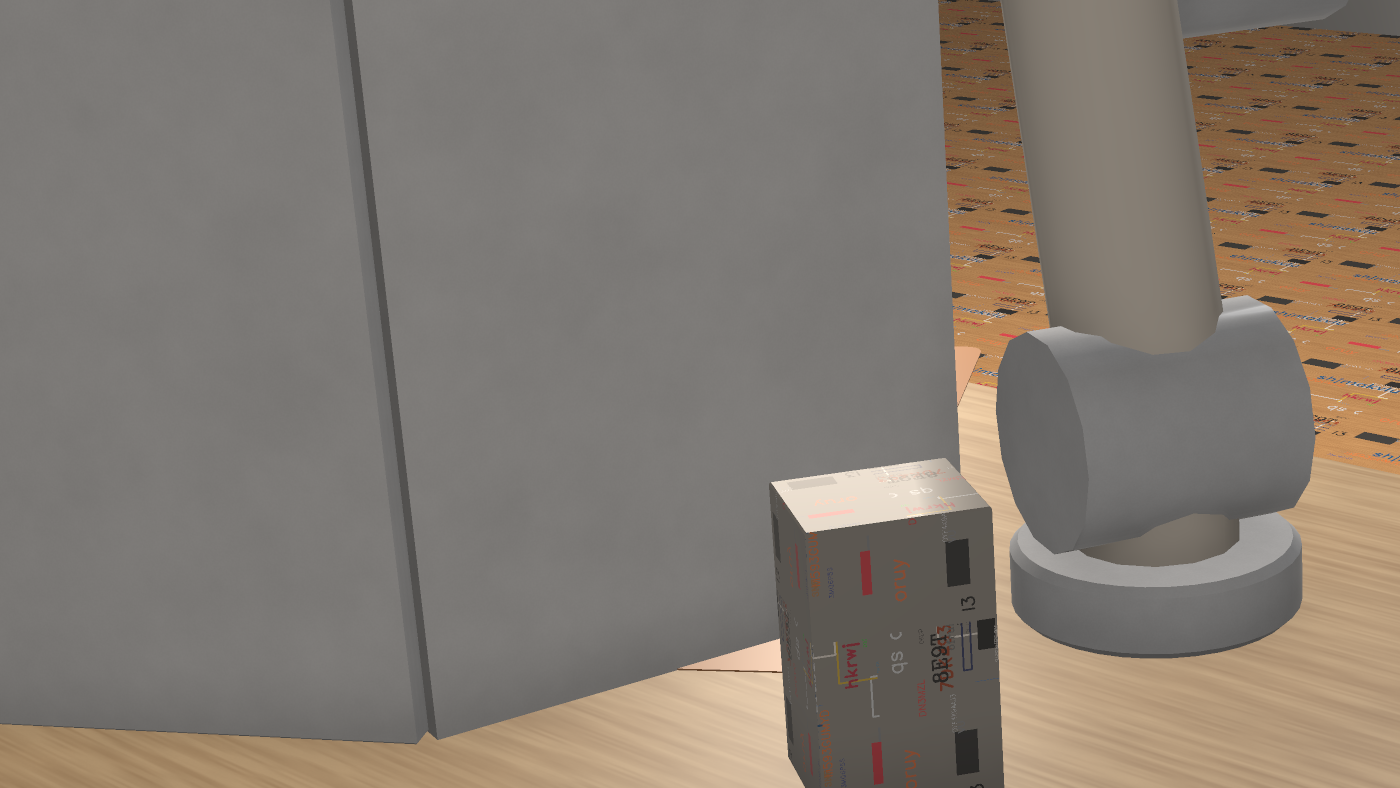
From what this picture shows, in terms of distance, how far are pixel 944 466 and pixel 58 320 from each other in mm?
387

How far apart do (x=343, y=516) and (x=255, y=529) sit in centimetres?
4.3

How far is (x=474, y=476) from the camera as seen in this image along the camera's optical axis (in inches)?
45.98

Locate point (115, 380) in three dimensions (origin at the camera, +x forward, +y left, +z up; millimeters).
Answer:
(1162, 253, 6)

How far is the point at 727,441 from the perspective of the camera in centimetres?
122.7

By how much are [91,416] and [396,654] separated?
169 mm

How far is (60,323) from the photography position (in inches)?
45.68

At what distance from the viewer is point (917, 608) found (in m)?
1.067

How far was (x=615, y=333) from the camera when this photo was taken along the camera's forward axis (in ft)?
3.887

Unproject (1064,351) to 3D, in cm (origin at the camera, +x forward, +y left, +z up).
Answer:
(120.4, -16.4, 1.9)

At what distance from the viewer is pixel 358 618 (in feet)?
3.836

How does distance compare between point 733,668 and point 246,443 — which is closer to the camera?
point 246,443

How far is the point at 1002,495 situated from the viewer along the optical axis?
56.27 inches

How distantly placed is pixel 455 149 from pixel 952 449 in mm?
306

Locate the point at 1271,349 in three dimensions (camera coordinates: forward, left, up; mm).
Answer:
(1216, -259, 20)

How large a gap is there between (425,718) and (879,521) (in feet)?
0.834

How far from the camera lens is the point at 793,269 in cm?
122.2

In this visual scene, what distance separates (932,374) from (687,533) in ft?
0.475

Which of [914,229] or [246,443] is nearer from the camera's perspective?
[246,443]

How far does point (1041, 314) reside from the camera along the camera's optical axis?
4364 millimetres
